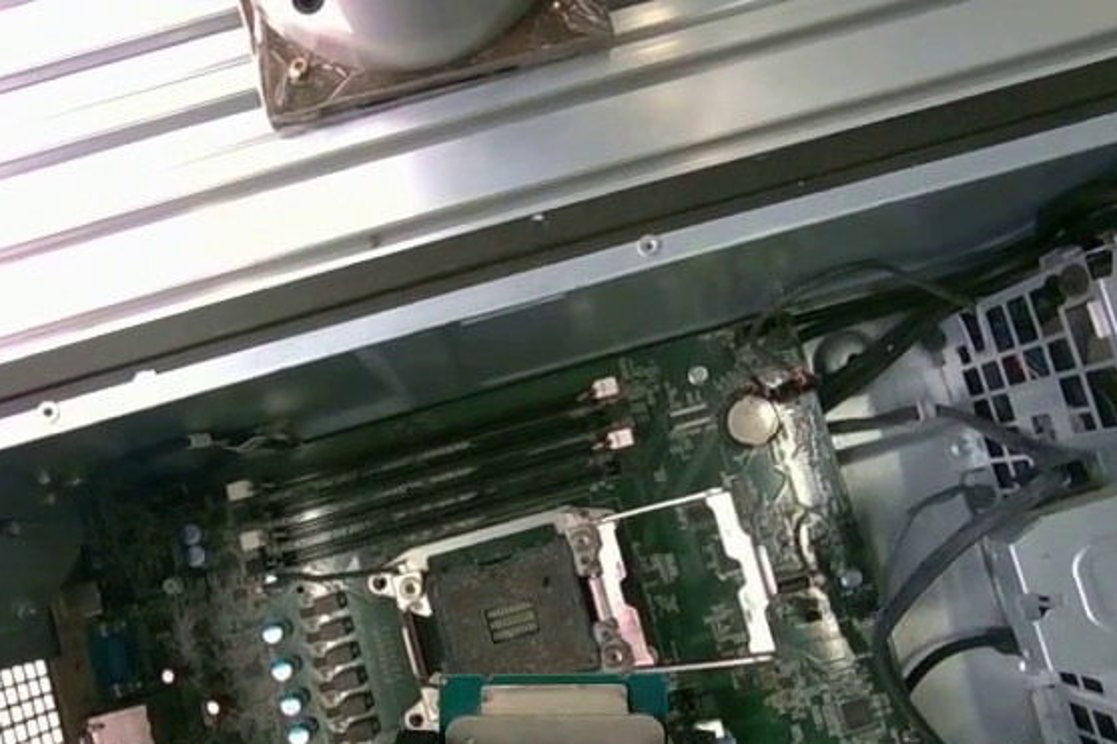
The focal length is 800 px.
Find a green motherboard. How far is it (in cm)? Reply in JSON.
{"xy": [261, 624], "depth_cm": 31.8}
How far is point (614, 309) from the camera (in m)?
0.250
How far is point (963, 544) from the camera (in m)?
0.255
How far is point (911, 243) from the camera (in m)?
0.272
